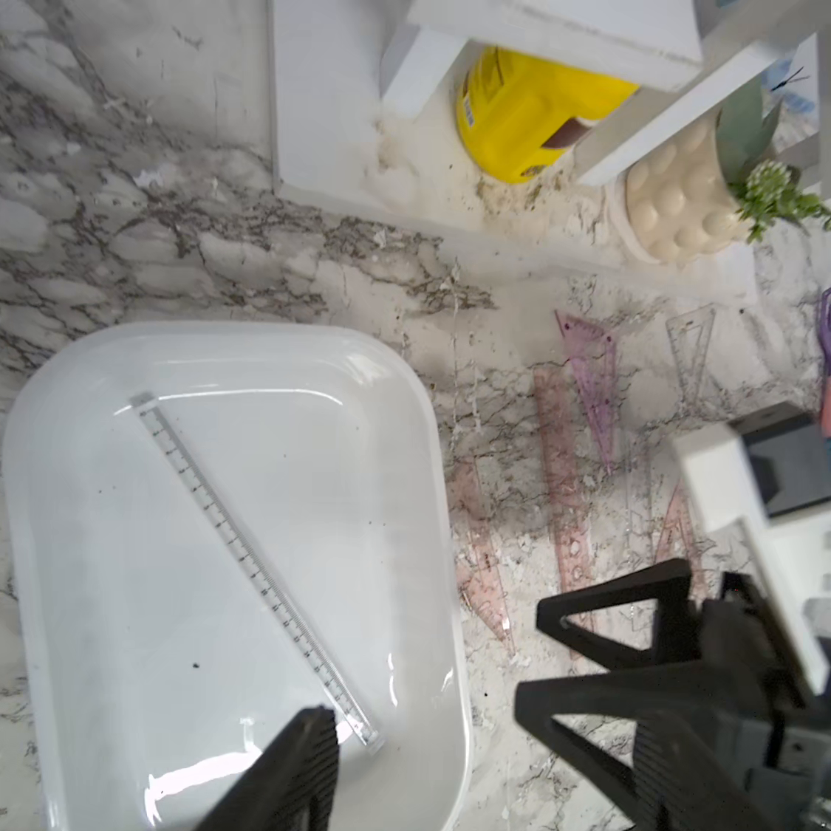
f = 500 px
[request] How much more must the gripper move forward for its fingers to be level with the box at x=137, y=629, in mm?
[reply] 111mm
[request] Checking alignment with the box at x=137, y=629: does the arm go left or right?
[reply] left
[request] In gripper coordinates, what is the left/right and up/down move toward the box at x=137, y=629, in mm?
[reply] 163mm to the left, then 87mm down
